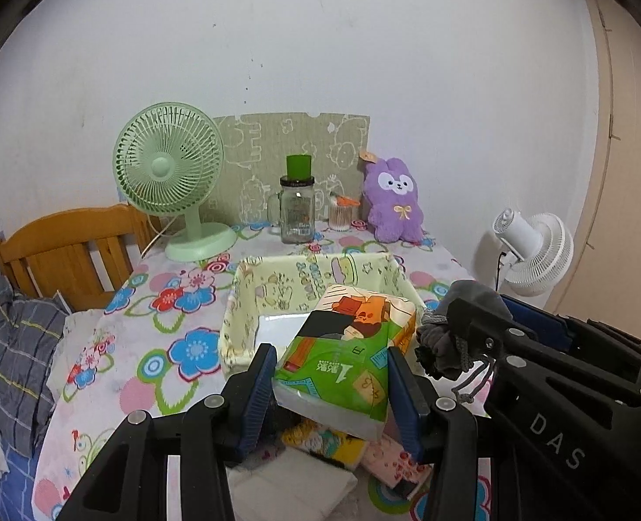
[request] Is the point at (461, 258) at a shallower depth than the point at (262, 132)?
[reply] No
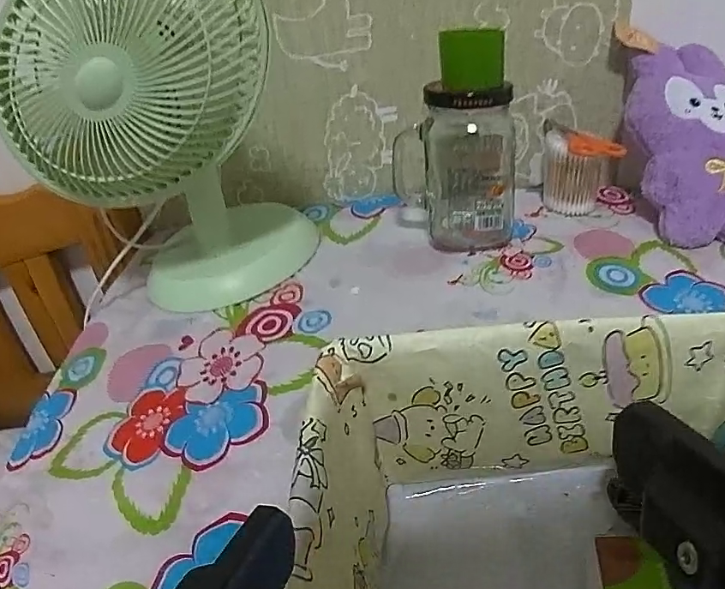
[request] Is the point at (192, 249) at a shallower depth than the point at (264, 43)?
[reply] No
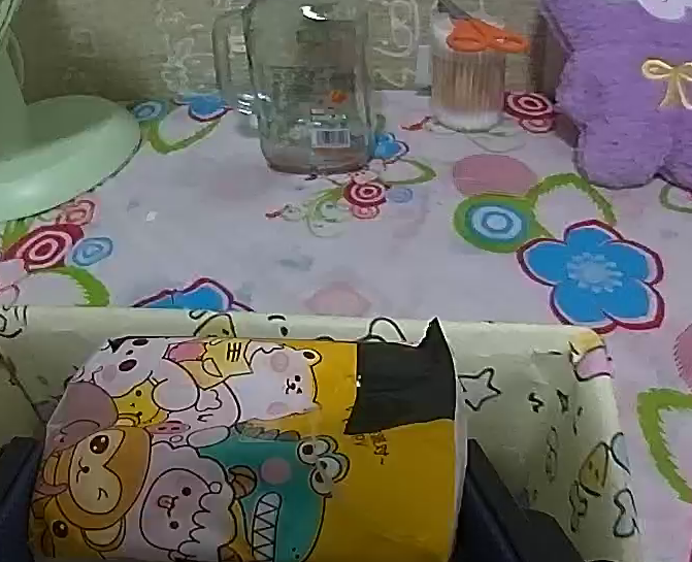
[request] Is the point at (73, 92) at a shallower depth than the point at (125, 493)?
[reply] No
